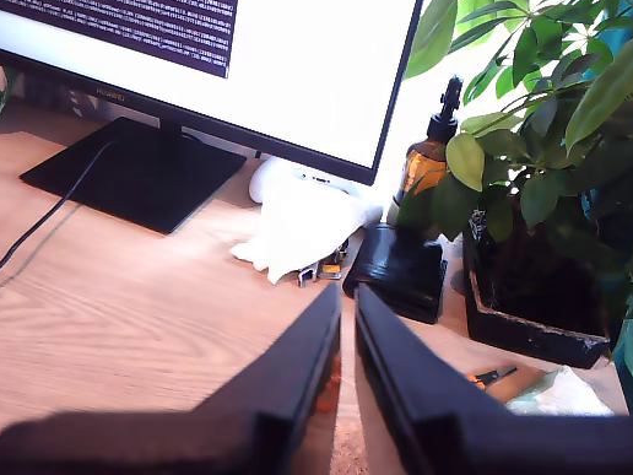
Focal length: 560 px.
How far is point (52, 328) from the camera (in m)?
0.45
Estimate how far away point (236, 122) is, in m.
0.53
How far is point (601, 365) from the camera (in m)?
0.52
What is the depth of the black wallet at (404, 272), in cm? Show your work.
Real span: about 8.7 cm
Endpoints: (357, 255), (441, 286)
Span in the image = sqrt((441 - 357)^2 + (286 - 255)^2) = 90 px
Distance = focal length * real span / span in the image = 560 * 8.7 / 90 = 54.1 cm
